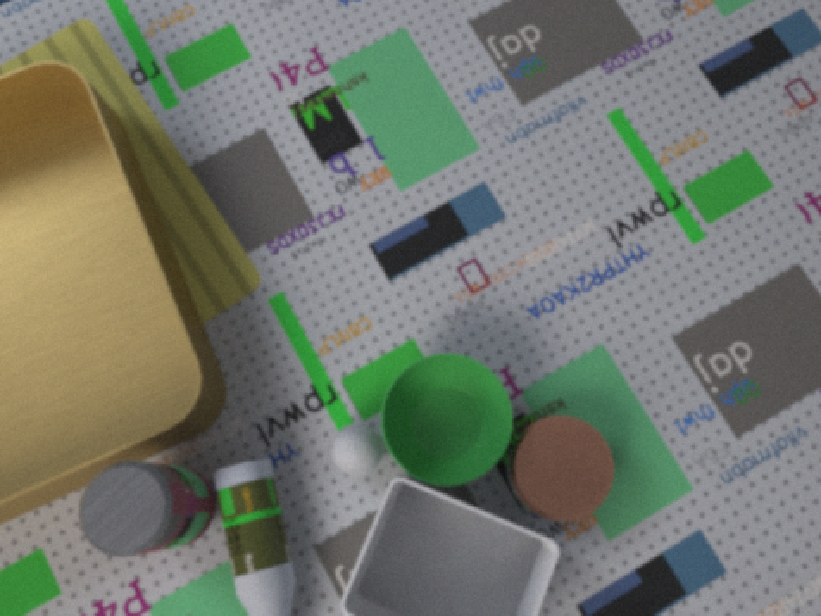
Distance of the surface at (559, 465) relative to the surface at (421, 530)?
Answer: 128 mm.
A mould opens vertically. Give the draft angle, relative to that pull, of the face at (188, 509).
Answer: 0°.
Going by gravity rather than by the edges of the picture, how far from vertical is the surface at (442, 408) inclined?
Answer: 90°.
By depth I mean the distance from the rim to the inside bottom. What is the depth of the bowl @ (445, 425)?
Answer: 43 mm.
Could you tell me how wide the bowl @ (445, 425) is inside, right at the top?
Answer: 103 mm.
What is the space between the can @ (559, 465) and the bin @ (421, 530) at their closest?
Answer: 14 mm.
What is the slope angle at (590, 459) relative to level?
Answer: 0°.
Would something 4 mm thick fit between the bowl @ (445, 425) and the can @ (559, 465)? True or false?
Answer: True.
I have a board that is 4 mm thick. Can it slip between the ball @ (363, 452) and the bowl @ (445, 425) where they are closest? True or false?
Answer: True.
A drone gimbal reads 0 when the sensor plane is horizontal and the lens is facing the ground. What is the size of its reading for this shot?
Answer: 13°.
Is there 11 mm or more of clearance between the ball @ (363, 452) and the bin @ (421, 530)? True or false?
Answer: True.
